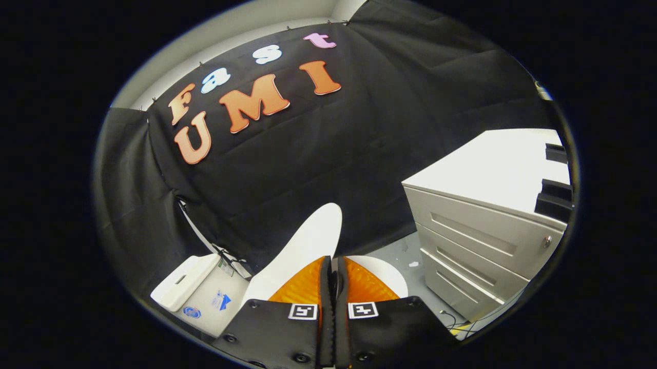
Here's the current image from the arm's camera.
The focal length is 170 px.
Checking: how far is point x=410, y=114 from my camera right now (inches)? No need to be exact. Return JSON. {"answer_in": 38}
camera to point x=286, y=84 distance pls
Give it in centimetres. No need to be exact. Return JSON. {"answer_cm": 80}
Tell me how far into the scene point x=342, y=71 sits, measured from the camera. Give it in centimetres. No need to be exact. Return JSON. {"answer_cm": 83}
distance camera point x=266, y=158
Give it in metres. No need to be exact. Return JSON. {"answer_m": 0.92}
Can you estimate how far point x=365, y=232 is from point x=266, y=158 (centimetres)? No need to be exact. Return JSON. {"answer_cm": 89}
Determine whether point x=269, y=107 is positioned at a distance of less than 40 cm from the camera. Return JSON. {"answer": false}
